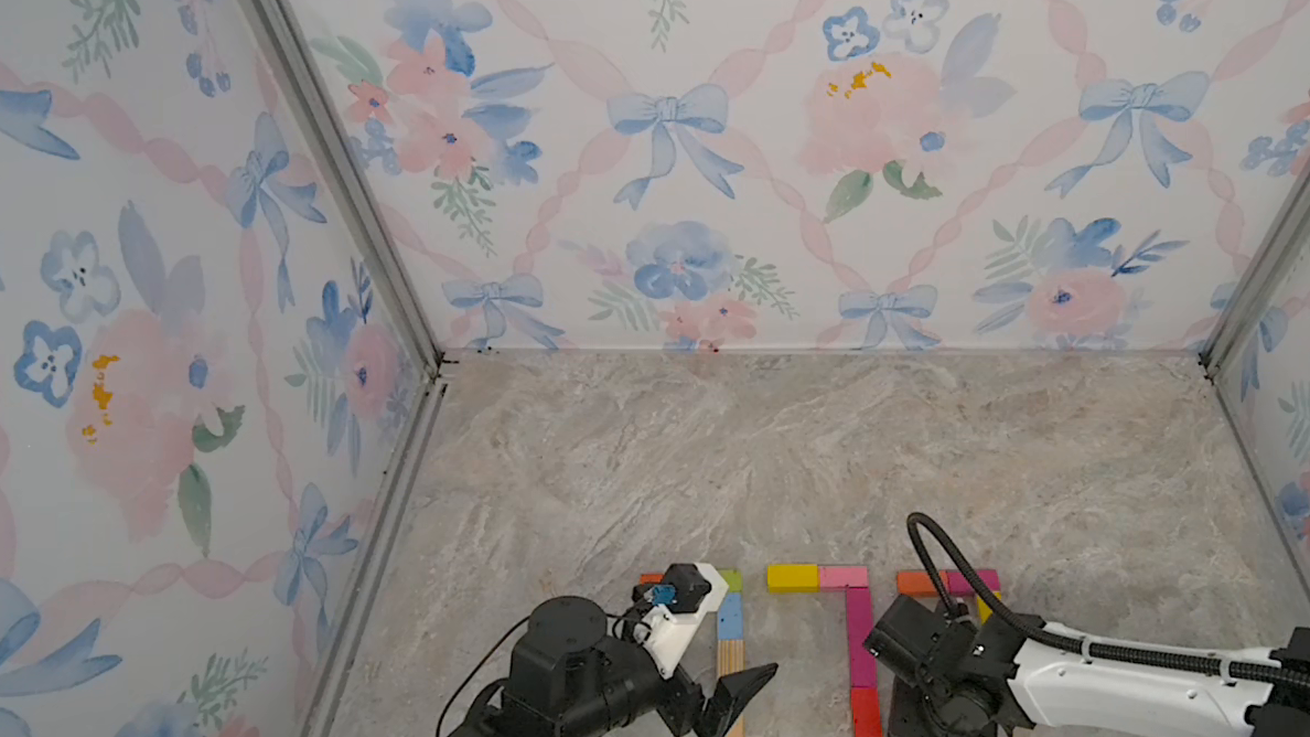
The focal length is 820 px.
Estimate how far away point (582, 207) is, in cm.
107.9
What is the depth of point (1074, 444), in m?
1.138
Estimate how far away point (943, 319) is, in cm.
124.1
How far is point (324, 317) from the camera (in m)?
1.005
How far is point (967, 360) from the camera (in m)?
1.239
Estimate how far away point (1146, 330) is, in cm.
124.3
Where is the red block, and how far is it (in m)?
(865, 703), 0.896 m
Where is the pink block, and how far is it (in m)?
(833, 577), 0.994 m
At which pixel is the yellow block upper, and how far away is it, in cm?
(780, 578), 99.4 cm
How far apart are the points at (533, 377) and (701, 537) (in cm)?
38.2
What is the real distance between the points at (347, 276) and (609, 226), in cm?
34.1
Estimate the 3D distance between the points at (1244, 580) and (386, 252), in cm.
117.6
